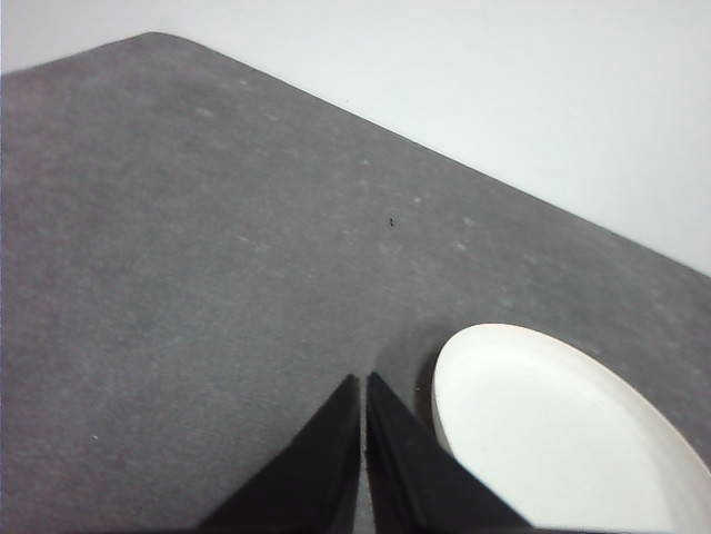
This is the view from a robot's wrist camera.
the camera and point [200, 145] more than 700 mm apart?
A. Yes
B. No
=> B. No
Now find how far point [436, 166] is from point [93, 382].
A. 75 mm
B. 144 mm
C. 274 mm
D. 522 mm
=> D. 522 mm
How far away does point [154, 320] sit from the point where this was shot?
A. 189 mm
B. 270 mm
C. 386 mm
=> B. 270 mm
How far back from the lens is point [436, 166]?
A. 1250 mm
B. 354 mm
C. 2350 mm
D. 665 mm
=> D. 665 mm
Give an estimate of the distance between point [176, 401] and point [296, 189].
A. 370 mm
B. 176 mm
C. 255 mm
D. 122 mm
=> C. 255 mm
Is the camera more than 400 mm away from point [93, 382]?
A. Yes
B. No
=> B. No
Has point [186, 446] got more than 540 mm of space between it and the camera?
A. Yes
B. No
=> B. No
